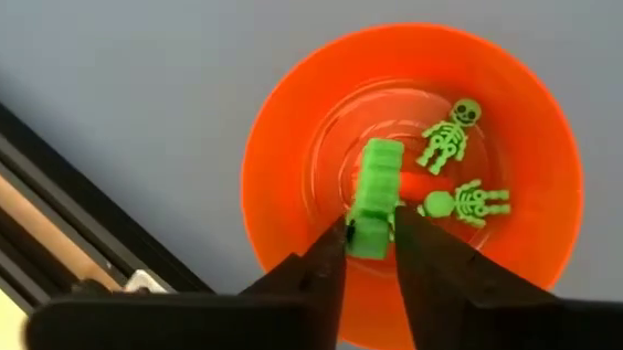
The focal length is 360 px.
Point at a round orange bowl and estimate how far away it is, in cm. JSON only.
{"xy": [292, 126], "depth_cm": 15.2}
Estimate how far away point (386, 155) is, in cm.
11.6
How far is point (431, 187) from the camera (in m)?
0.149
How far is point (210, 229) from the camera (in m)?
0.196
